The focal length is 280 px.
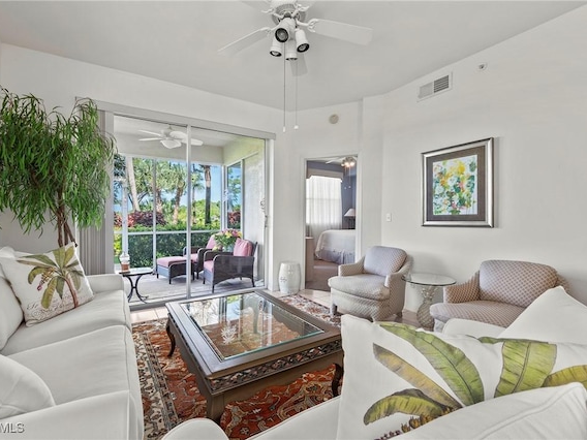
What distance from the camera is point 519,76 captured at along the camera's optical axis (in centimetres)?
265

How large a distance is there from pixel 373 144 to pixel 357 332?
361 centimetres

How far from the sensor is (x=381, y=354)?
631mm

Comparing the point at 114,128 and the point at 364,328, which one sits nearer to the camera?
the point at 364,328

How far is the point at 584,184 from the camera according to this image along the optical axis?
7.61 feet

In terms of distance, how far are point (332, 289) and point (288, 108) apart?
2849mm

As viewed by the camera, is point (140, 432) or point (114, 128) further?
point (114, 128)

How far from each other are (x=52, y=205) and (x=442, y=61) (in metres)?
4.09

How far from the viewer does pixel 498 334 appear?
3.94 feet

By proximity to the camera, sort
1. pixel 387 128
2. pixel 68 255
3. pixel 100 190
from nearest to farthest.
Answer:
pixel 68 255 → pixel 100 190 → pixel 387 128

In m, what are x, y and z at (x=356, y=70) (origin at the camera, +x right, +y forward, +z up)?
(0.72, 3.22, 1.73)

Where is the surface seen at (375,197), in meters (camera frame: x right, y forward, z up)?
(1.15, 3.91, 0.31)

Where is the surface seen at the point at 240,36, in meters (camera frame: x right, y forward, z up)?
(-0.51, 2.61, 1.75)

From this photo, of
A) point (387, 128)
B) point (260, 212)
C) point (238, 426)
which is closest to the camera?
point (238, 426)

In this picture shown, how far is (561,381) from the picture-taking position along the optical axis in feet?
1.85

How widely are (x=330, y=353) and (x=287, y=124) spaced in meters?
3.65

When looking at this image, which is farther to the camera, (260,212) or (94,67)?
(260,212)

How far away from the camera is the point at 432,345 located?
61 cm

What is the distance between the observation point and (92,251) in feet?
10.00

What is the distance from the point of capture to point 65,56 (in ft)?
9.35

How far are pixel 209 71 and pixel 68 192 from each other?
78.7 inches

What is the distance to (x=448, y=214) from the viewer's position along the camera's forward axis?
10.4ft

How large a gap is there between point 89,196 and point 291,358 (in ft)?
7.72
